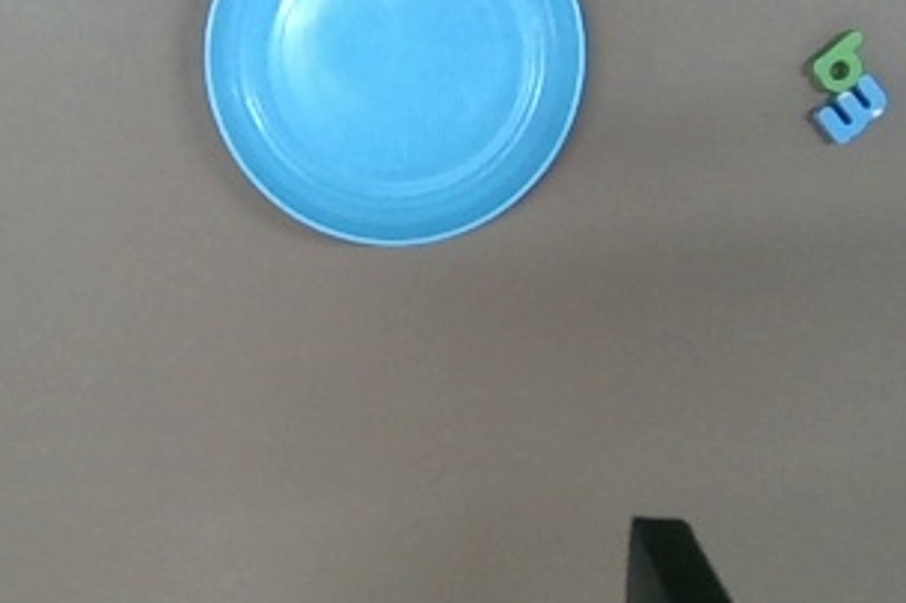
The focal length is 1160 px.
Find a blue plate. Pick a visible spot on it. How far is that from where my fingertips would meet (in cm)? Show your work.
Where the fingertips would meet: pixel (287, 584), depth ≈ 16.4 cm
Blue plate: pixel (393, 34), depth ≈ 62.3 cm
Forward = object depth - fingertip depth = 62.3 - 16.4 = 45.9 cm
Right of the fingertips ≈ 2.8 cm
Down from the fingertips ≈ -12.4 cm
Distance = √(forward² + right² + down²) = √(45.9² + 2.8² + (-12.4)²) = 47.6 cm
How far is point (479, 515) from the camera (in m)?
0.663
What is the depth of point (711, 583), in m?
0.130
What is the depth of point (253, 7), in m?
0.614
